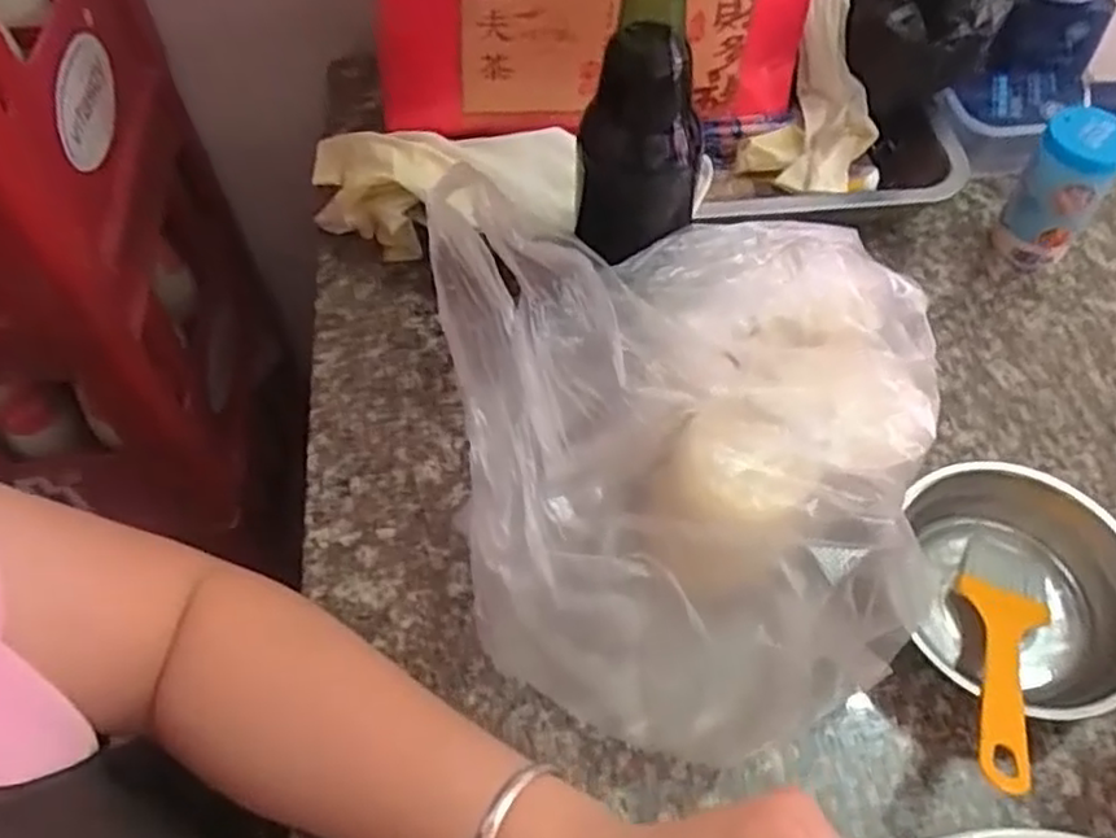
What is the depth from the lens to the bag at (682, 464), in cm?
40.4
